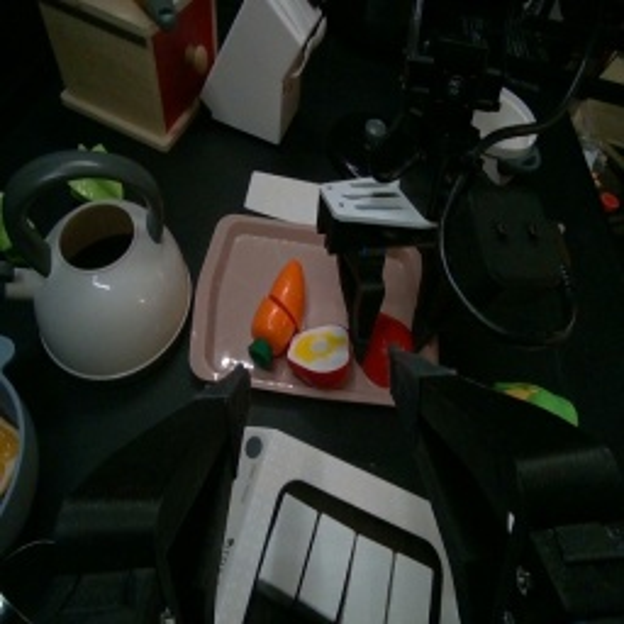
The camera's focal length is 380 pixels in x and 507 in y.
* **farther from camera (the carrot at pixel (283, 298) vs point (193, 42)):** Point (193, 42).
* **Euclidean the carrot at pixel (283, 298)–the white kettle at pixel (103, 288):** 13.3 cm.
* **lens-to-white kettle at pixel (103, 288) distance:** 26.8 cm.
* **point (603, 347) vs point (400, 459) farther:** Point (603, 347).
